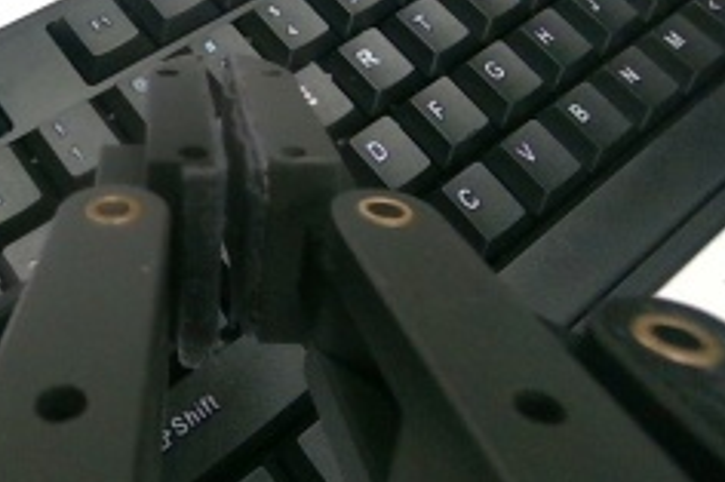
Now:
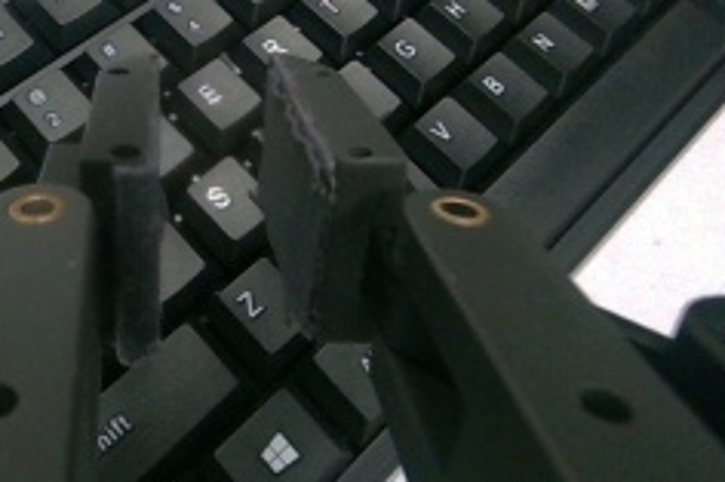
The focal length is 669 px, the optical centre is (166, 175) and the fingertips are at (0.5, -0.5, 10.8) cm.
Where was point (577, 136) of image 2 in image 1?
[659, 169]
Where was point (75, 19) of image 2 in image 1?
[179, 14]
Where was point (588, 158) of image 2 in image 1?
[669, 190]
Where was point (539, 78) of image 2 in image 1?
[624, 109]
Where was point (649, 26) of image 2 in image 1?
out of view
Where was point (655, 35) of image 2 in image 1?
out of view
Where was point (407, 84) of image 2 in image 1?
[494, 104]
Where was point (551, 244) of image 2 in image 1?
[631, 269]
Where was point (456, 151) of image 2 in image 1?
[540, 174]
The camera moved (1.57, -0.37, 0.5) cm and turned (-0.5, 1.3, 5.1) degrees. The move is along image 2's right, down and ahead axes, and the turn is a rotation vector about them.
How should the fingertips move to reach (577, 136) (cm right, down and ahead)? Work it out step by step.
Match in image 1: (659, 169)
Lens distortion: small
Corrected for the turn = (659, 169) rotated by (0.5, -1.3, -5.1) degrees = (633, 121)
Shift in x = 633 - 577 = 56 px
Pixels from centre = 633 - 166 = 467 px
Depth = (focal length · move right - pixels from centre · move ahead) / shift = (669 · 1.57 - 467 · 0.5) / 56 = (1050.33 - 233.5) / 56 = 816.83 / 56 = 14.6 cm
Right of the camera = (x - centre x) · depth / focal length = (577 - 166) · 14.6 / 669 = 9.0 cm
Down from the camera = (y - centre y) · depth / focal length = (136 - 175) · 14.6 / 669 = -0.9 cm
Offset = (right, down, depth) - fingertips = (9.0, -0.9, 14.6) - (0.5, -0.5, 10.8) = (8.5, -0.4, 3.8) cm
Is that point where the fingertips would close? no
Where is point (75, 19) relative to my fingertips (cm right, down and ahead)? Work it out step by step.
Match in image 1: (179, 14)
Lens distortion: small
Corrected for the turn = (179, 14) rotated by (0.5, -1.3, -5.1) degrees = (149, 8)
Shift in x = 149 - 75 = 74 px
Pixels from centre = 149 - 166 = -17 px
Depth = (focal length · move right - pixels from centre · move ahead) / shift = (669 · 1.57 - (-17) · 0.5) / 74 = (1050.33 - (-8.5)) / 74 = 1058.83 / 74 = 14.3 cm
Right of the camera = (x - centre x) · depth / focal length = (75 - 166) · 14.3 / 669 = -1.9 cm
Down from the camera = (y - centre y) · depth / focal length = (19 - 175) · 14.3 / 669 = -3.3 cm
Offset = (right, down, depth) - fingertips = (-1.9, -3.3, 14.3) - (0.5, -0.5, 10.8) = (-2.4, -2.8, 3.5) cm
Is that point where the fingertips would close? no
